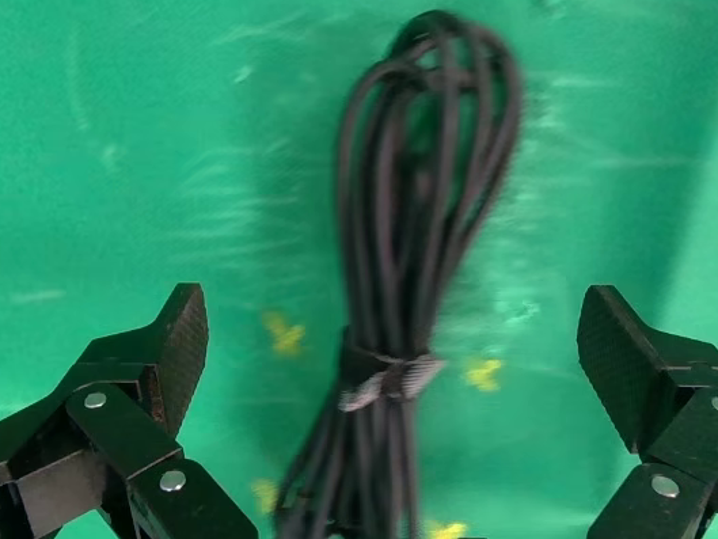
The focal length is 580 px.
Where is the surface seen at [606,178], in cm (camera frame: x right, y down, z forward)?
(8.5, -3.1, 20.1)

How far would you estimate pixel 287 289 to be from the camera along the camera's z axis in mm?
218

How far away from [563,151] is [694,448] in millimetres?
127

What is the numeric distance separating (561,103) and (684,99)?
0.124 ft

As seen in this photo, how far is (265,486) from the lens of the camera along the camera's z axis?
0.245 metres

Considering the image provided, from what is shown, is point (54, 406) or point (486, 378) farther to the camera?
point (486, 378)

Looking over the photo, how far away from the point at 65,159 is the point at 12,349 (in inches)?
3.16

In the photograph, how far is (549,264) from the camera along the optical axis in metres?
0.212

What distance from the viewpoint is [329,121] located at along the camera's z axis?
19.8 centimetres

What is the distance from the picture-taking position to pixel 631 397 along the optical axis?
0.427 ft

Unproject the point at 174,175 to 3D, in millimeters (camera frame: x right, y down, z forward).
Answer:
(-66, -34, 207)

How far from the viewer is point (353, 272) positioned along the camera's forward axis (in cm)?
19.3

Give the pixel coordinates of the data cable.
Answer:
[421,247]

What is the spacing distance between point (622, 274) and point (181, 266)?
0.161 m

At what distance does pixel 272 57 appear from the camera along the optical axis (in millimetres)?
193

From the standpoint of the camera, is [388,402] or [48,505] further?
[388,402]

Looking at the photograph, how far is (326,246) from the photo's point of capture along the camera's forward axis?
21.2 cm
